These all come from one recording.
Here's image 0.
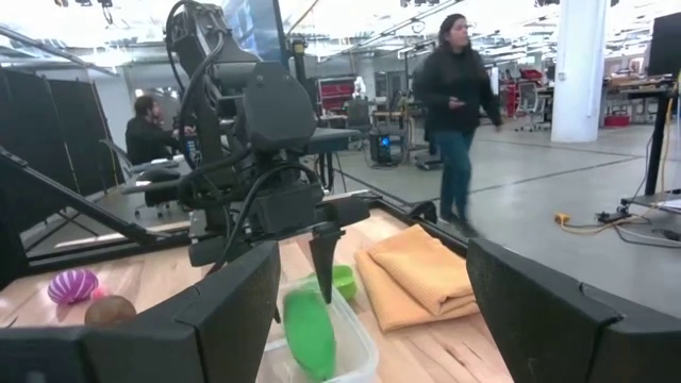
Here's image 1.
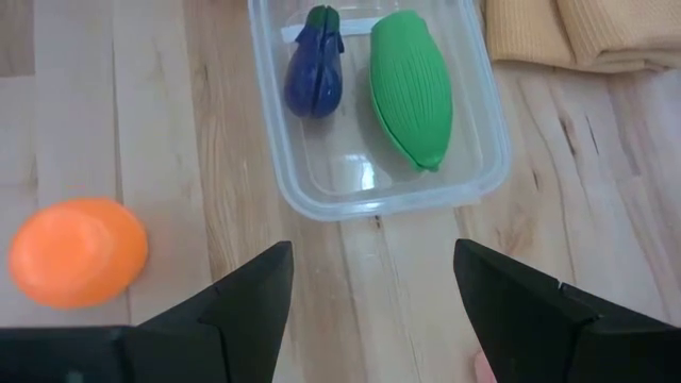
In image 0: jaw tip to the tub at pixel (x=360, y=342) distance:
0.232 m
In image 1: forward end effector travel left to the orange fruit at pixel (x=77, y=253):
0.035 m
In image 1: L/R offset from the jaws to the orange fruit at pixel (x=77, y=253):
0.126 m left
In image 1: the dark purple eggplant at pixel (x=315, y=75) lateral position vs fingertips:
0.025 m left
